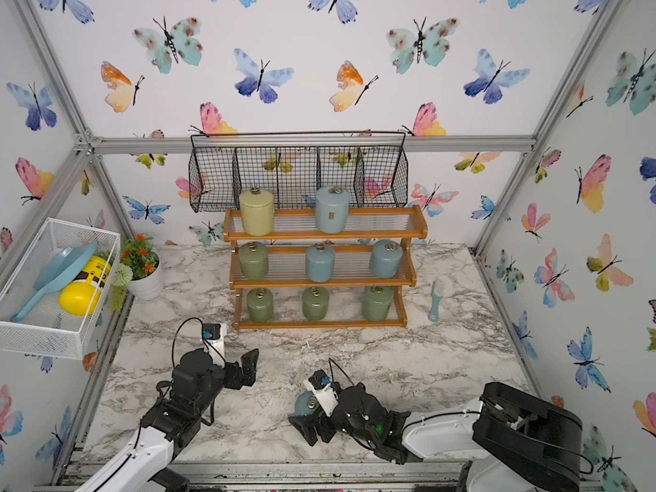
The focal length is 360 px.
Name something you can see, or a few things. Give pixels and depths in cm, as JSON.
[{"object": "yellow tea canister", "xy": [257, 204], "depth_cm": 81.1}, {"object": "wooden three-tier shelf", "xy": [302, 267], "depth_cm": 93.8}, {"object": "blue canister", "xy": [320, 256], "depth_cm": 91.4}, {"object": "yellow toy bottle", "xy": [82, 295], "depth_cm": 71.0}, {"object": "blue canister", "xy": [385, 257], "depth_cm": 91.6}, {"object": "potted flower plant", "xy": [139, 272], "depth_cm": 103.3}]
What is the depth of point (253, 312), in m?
1.004
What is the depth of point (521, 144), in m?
0.948
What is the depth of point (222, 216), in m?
0.885
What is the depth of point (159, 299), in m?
1.116
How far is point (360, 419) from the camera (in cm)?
66.7
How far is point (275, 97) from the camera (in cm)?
88.8
